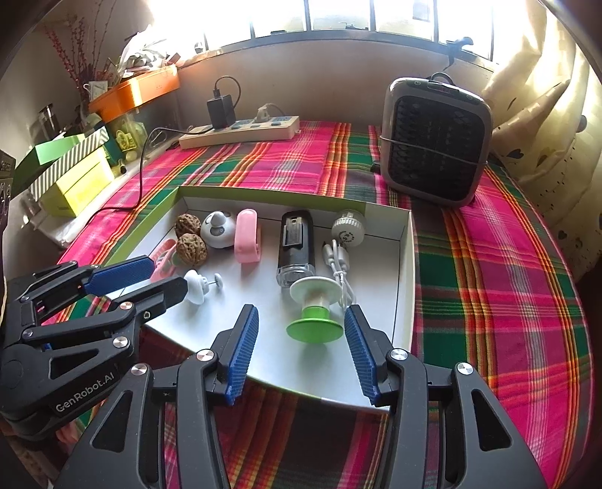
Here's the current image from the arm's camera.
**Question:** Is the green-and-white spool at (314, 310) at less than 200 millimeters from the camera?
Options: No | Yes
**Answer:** Yes

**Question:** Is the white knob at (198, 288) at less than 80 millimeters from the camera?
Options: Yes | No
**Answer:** No

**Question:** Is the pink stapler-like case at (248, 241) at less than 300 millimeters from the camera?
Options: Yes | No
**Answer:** Yes

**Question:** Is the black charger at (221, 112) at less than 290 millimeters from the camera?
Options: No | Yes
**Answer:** No

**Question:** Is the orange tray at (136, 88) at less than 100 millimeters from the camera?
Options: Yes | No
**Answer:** No

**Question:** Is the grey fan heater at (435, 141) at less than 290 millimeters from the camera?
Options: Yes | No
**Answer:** Yes

